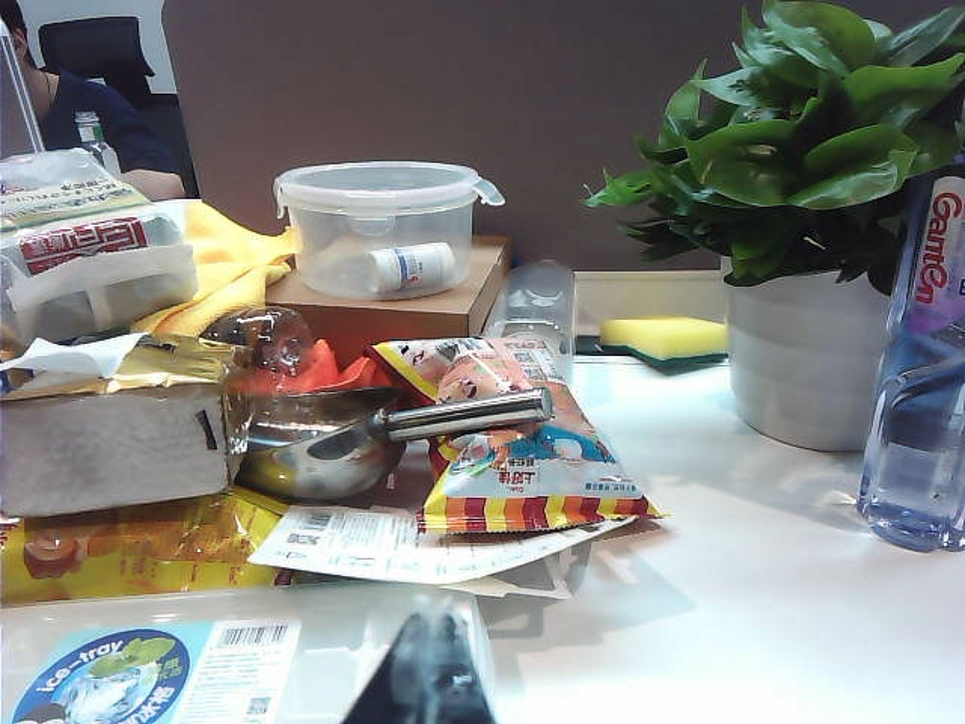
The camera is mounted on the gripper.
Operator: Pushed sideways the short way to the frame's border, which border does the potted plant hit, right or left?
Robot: right
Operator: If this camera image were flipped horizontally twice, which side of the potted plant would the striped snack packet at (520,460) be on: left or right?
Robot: left
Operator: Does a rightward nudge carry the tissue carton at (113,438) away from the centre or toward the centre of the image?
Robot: toward the centre
